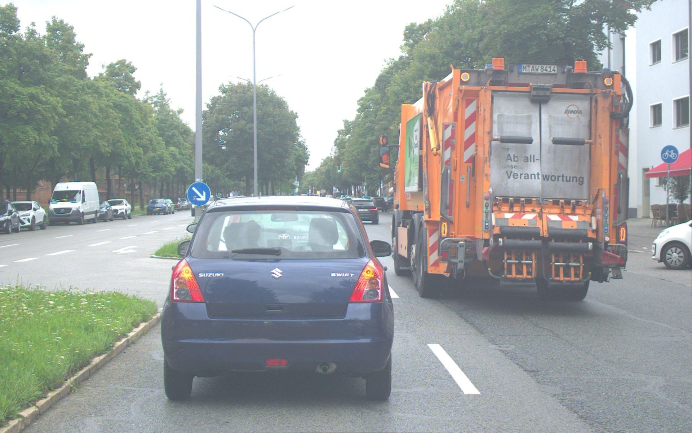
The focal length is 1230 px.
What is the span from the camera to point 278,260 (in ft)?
28.5

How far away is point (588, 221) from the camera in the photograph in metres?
15.2

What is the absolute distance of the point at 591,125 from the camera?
15.6m

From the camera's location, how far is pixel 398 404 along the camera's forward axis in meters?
8.92

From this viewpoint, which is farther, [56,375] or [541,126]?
[541,126]

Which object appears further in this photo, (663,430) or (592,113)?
(592,113)

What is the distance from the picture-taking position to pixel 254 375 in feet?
29.0

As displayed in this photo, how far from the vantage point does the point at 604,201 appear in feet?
50.6

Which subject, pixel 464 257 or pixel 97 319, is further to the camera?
pixel 464 257

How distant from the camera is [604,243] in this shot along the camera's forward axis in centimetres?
1558

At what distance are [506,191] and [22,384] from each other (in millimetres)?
7982

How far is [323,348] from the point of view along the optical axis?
852 cm

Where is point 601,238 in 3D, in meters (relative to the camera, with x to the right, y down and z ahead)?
(3.25, 0.33, 15.56)

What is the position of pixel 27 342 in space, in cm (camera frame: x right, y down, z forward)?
(-256, 105, 1001)

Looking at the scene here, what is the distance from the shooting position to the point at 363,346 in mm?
8617

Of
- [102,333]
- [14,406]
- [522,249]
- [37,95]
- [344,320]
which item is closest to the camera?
[14,406]

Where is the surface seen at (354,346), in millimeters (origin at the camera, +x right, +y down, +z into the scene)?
(72, 925, 8581)

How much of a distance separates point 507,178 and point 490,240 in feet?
3.13

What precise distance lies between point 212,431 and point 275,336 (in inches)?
32.8

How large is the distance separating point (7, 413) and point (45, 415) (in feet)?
1.89

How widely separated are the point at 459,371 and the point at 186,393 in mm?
2951

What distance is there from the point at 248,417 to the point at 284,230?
131cm

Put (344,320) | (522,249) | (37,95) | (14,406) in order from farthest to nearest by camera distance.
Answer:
(37,95)
(522,249)
(344,320)
(14,406)
